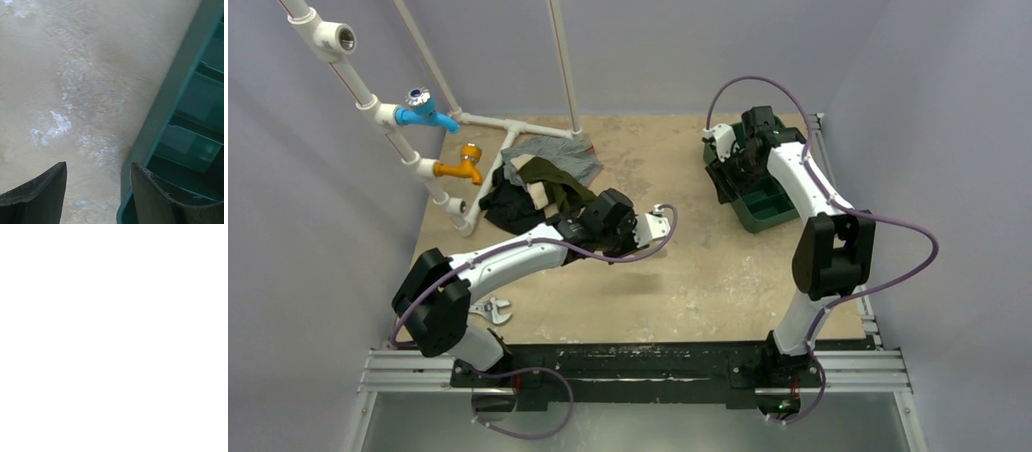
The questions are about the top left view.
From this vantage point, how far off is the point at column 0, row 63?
23.8 centimeters
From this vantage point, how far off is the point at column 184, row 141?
27.1 centimeters
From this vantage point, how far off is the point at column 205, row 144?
27.2 centimeters
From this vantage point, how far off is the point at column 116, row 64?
24.4 centimeters
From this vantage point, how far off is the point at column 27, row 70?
24.1 centimeters
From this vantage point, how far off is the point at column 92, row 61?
24.2 centimeters
